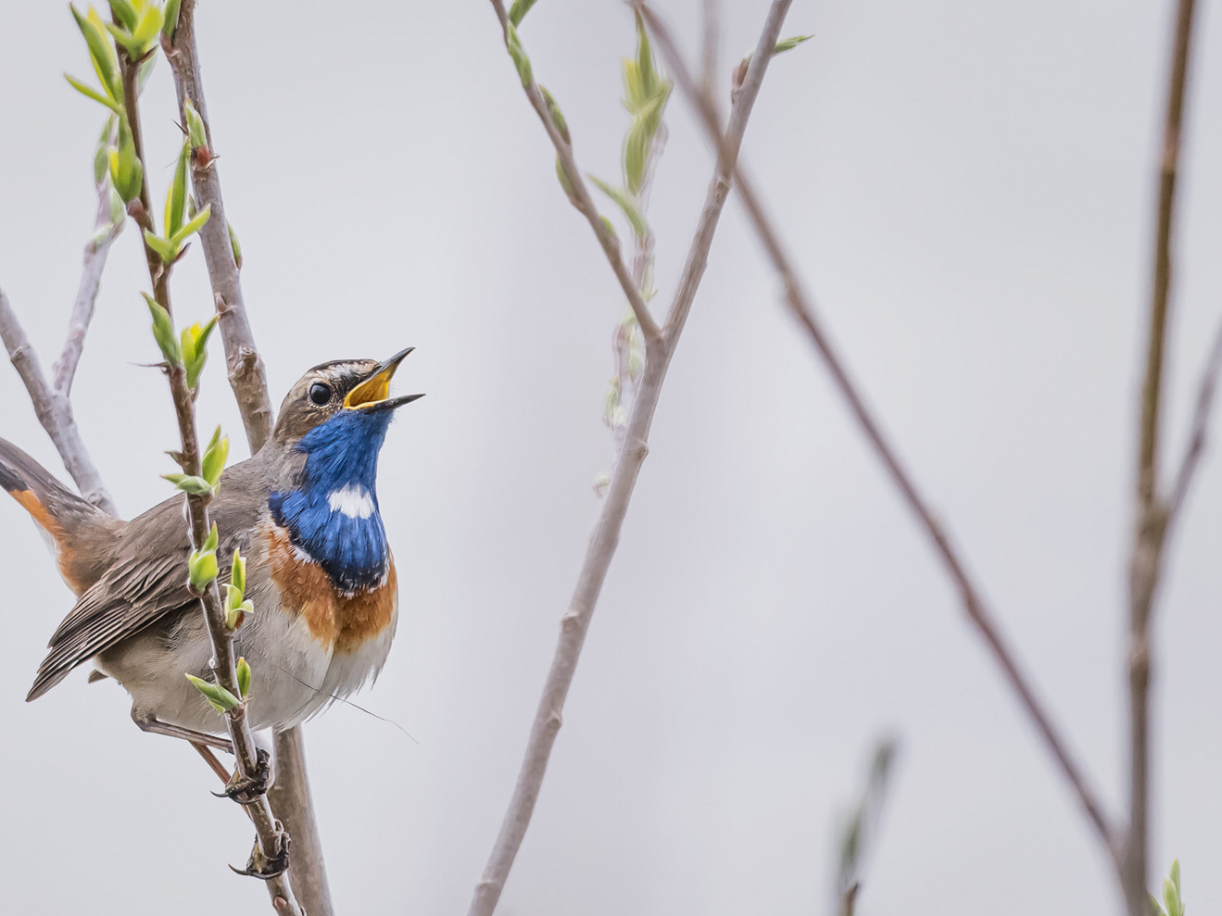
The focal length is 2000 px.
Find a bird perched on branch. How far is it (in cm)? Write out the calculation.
Pixel: (270, 530)
Edges: (50, 642), (374, 508)
Size in the image = sqrt((374 - 50)^2 + (642 - 508)^2) = 351 px
Actual size ≈ 8.9 cm
Distance = focal length * actual size / size in the image = 2000 * 8.9 / 351 = 50.7 cm
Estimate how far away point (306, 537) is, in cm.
49.7
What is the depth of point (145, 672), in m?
0.507
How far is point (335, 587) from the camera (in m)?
0.493
